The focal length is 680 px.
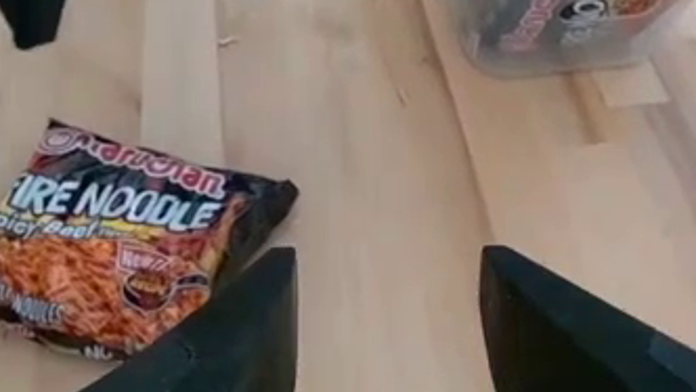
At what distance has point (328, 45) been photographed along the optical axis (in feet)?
1.396

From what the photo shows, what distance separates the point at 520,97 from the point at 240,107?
0.170 m

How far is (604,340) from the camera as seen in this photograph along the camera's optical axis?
7.4 centimetres

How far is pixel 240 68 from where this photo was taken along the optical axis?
41.2 cm

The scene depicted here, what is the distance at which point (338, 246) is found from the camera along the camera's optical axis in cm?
35.3

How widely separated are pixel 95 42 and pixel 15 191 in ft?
0.430

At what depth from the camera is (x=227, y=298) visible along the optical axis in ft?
0.279

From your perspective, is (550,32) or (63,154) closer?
(63,154)

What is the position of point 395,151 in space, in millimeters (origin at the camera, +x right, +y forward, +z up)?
(26, 386, 25)

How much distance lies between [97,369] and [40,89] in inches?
6.98

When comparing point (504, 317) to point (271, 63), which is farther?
point (271, 63)

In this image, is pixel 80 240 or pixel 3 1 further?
pixel 80 240

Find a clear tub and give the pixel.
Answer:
(502,30)

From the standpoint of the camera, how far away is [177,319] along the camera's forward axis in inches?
11.73

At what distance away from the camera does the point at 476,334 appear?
1.095ft

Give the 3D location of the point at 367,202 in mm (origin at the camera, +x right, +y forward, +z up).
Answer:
(10, 369, -3)

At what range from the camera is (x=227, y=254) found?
1.047 feet

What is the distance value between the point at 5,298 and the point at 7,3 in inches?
5.29
